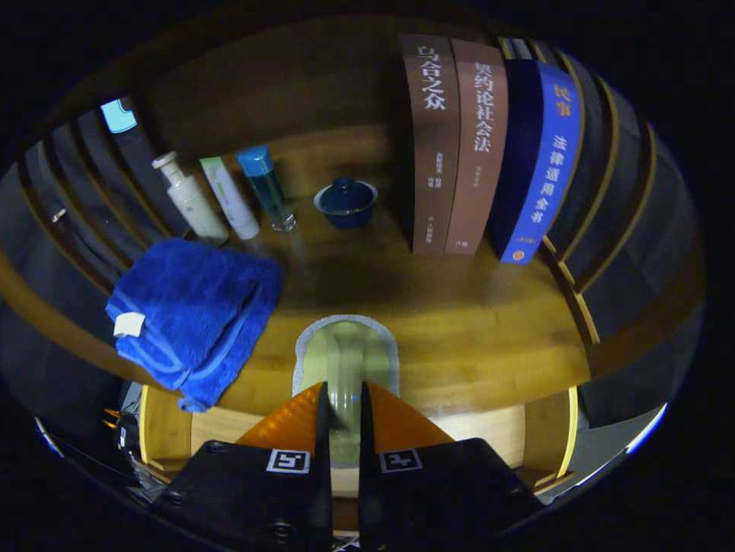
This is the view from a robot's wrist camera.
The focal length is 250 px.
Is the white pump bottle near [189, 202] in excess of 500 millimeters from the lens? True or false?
false
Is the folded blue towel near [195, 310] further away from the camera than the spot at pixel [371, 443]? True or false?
true
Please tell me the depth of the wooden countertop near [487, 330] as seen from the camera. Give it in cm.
Somewhere near 21.0 centimeters.
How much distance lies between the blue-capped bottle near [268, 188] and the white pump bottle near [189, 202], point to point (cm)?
Straight line: 11.5 centimeters.
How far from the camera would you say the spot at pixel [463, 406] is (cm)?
It's roughly 16.7 centimeters from the lens.
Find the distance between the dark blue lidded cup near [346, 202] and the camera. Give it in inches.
Approximately 10.8 inches.
